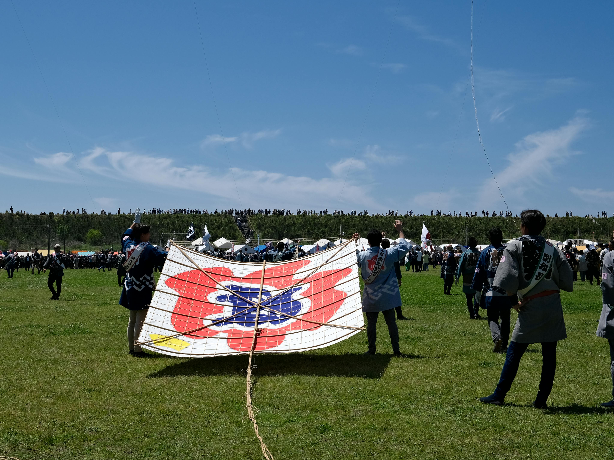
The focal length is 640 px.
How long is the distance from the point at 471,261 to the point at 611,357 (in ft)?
26.1

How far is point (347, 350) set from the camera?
1074 centimetres

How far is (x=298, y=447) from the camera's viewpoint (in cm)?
541

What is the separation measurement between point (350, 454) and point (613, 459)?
2.01m

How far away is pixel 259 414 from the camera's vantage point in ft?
21.4

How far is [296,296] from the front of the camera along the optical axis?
34.8 ft

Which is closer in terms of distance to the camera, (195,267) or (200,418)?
(200,418)

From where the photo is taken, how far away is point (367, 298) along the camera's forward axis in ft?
32.6

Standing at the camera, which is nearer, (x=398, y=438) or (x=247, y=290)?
(x=398, y=438)

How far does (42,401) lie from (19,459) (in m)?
2.14

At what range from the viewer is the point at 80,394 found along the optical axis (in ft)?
24.4

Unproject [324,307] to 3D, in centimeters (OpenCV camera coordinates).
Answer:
(27, 122, 1006)

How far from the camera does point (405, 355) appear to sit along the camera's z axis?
1014 cm

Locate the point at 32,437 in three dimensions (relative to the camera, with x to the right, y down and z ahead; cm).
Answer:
(-248, 188, 567)

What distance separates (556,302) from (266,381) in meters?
3.62

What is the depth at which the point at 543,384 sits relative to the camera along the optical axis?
22.0 feet

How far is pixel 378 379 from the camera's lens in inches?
327

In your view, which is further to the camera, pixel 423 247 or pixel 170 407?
pixel 423 247

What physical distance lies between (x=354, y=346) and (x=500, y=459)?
6.15m

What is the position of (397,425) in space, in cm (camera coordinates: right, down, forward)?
(85, 184, 609)

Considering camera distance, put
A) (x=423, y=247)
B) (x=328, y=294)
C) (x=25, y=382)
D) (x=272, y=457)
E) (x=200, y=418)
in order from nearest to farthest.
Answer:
(x=272, y=457), (x=200, y=418), (x=25, y=382), (x=328, y=294), (x=423, y=247)

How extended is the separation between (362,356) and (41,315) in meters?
9.91

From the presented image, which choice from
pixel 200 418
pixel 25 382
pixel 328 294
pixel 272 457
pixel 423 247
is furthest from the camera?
pixel 423 247
